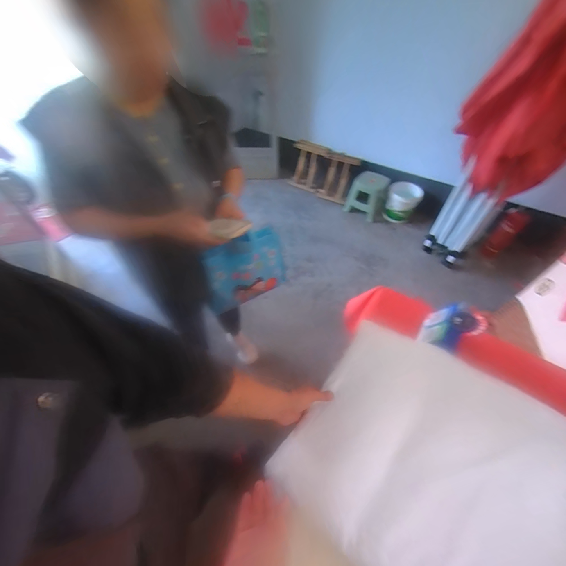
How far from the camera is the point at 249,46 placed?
1859 millimetres

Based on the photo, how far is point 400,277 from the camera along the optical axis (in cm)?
244.9

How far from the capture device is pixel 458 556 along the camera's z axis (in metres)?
0.454

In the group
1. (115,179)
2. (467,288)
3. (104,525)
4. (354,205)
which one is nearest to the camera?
(104,525)

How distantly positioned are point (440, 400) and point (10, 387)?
744 mm

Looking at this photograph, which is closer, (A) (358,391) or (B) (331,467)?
(B) (331,467)

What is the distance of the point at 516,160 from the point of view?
1469 mm

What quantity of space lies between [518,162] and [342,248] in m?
1.236

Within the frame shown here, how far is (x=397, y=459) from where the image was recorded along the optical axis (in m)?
0.555

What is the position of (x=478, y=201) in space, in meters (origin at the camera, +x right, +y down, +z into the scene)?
(1.284, -0.536, 1.742)

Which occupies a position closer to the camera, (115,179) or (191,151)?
(191,151)

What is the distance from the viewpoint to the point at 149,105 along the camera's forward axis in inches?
27.50

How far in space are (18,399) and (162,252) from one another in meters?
0.654

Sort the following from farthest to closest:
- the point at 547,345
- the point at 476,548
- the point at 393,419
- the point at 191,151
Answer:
the point at 547,345 > the point at 191,151 > the point at 393,419 > the point at 476,548

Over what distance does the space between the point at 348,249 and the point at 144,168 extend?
186.8 centimetres

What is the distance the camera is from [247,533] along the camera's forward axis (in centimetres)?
43.7

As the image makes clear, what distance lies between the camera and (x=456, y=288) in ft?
6.986

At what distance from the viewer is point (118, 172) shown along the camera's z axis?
83.3cm

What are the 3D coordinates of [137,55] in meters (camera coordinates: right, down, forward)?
(-0.286, -0.447, 0.522)

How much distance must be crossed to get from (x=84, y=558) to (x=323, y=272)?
2.014 metres

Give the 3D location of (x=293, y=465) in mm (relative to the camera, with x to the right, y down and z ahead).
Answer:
(22, 396, 578)

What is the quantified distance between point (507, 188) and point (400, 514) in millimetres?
1835

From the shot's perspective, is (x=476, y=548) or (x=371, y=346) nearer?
(x=476, y=548)
